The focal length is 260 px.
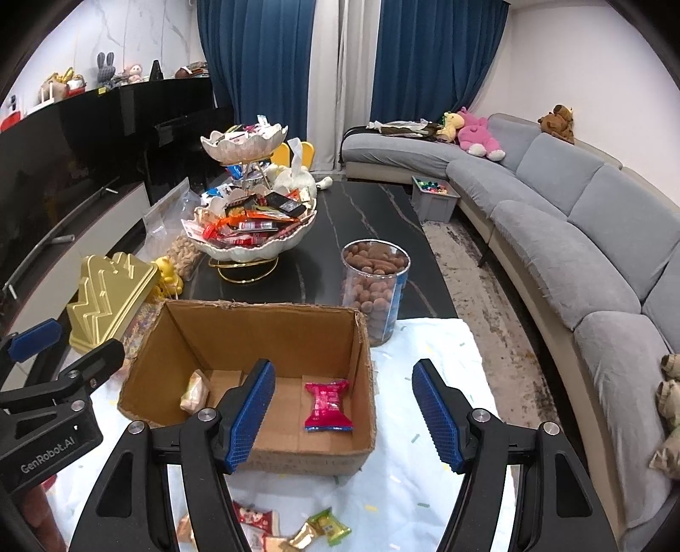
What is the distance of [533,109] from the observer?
4.607ft

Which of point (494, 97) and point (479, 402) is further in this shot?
point (494, 97)

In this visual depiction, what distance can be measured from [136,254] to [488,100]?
3371mm

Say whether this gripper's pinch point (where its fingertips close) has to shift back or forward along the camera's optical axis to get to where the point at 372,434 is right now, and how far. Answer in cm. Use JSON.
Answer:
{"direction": "forward", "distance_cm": 4.4}

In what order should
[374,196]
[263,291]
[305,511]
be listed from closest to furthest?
[305,511] → [263,291] → [374,196]

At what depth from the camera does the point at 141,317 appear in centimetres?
34.1

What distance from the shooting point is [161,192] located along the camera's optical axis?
1432 millimetres

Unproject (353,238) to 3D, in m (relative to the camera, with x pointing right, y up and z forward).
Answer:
(0.024, 0.135, 0.659)

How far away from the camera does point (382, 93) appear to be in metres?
1.94

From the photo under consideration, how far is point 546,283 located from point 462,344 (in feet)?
1.89

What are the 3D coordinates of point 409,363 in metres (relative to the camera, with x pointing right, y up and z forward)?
(0.103, -0.113, 0.393)

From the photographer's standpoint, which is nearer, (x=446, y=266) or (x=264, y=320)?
(x=264, y=320)

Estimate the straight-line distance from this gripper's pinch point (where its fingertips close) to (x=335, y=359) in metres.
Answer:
0.20

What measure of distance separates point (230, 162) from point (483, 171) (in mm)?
1489

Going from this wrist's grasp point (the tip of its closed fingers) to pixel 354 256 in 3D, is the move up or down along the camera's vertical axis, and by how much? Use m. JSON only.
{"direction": "up", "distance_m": 0.089}

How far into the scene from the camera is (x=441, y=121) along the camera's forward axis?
205.5cm

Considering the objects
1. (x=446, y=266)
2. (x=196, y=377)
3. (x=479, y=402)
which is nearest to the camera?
(x=196, y=377)

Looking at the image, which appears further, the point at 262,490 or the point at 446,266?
the point at 446,266

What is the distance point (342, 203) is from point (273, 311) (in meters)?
0.63

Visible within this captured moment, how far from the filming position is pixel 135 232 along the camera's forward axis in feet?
4.00

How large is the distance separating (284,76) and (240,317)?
249.0 centimetres

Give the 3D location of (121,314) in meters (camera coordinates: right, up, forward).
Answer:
(-0.344, -0.034, 0.296)

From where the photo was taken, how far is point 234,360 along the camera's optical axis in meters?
0.33

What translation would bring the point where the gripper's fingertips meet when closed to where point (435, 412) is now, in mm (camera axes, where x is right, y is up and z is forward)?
(33, -8, -45)

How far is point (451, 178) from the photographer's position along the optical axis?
4.983 ft

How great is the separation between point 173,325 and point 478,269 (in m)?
1.37

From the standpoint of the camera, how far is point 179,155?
144.7 centimetres
